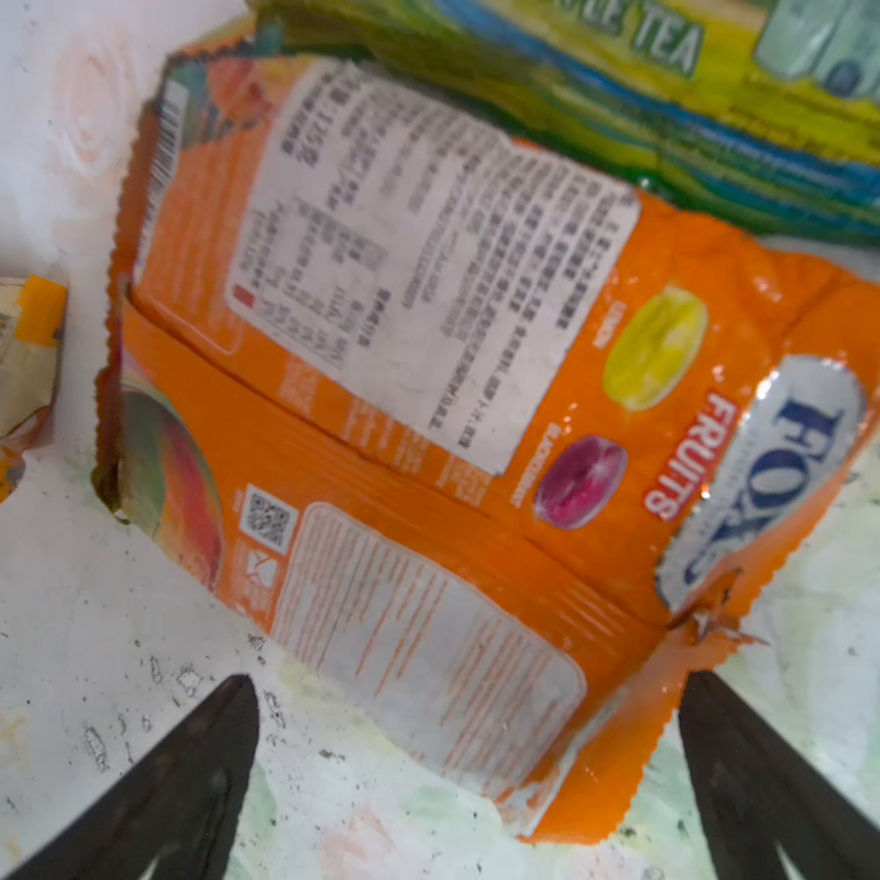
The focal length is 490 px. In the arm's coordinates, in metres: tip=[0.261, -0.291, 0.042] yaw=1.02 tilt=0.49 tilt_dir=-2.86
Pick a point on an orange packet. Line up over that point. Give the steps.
Orange packet: pixel (488, 416)
Where the gripper would land: (473, 702)
Error right in the picture ≈ 0.005 m
Error up in the picture ≈ 0.053 m
Picture right, in the arm's axes = (cos(yaw), sin(yaw)) = (cos(1.02), sin(1.02)) = (0.523, 0.852)
Picture up, in the arm's axes = (-sin(yaw), cos(yaw)) = (-0.852, 0.523)
Move = error right × picture right + error up × picture up = 0.005 × (0.523, 0.852) + 0.053 × (-0.852, 0.523) = (-0.043, 0.032) m
Target = tip + move = (0.261, -0.291) + (-0.043, 0.032) = (0.218, -0.259) m
Length of the move = √((-0.043)² + 0.032²) = 0.054 m
Lined up to begin with (within 0.02 m)? 0.054 ≥ 0.02, so no
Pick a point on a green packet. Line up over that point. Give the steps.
Green packet: pixel (835, 120)
Where the gripper would land: (473, 702)
Error right in the picture ≈ 0.054 m
Error up in the picture ≈ 0.094 m
Picture right, in the arm's axes = (cos(yaw), sin(yaw)) = (cos(1.02), sin(1.02)) = (0.523, 0.852)
Picture up, in the arm's axes = (-sin(yaw), cos(yaw)) = (-0.852, 0.523)
Move = error right × picture right + error up × picture up = 0.054 × (0.523, 0.852) + 0.094 × (-0.852, 0.523) = (-0.052, 0.095) m
Target = tip + move = (0.261, -0.291) + (-0.052, 0.095) = (0.209, -0.196) m
Length of the move = √((-0.052)² + 0.095²) = 0.108 m
Lined up to begin with (within 0.02 m)? 0.108 ≥ 0.02, so no
